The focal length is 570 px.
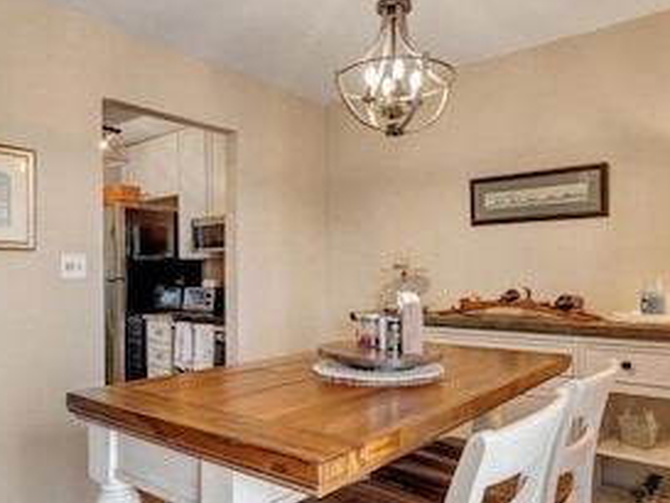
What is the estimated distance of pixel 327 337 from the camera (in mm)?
3936

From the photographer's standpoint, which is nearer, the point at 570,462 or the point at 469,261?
the point at 570,462

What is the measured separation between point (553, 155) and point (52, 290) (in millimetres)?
2504

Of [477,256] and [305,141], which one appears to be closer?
[477,256]

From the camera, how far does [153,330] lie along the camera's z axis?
4560mm

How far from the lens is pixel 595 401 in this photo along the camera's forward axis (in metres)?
1.36

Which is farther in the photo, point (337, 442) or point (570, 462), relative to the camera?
point (570, 462)

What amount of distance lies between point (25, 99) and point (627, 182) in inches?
107

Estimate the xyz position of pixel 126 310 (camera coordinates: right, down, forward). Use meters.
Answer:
(-1.78, 0.52, 4.76)

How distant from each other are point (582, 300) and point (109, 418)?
2311mm

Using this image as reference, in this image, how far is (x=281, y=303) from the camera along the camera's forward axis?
142 inches

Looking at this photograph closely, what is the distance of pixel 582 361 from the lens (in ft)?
7.67

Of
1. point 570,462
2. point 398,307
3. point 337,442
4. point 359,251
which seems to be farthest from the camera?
point 359,251

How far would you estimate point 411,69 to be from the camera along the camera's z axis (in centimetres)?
183

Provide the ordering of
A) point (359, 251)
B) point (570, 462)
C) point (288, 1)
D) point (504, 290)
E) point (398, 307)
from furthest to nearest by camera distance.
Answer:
point (359, 251) → point (504, 290) → point (288, 1) → point (398, 307) → point (570, 462)

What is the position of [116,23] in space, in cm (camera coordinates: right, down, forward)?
(-103, -106, 271)

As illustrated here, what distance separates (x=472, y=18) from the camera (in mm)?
2750

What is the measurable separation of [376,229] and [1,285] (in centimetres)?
214

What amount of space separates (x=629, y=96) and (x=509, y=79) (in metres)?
0.62

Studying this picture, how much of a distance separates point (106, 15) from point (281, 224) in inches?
59.6

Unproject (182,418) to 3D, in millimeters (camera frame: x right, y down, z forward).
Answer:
(-285, 314, 1034)

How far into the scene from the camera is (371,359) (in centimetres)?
146

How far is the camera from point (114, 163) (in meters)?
5.08
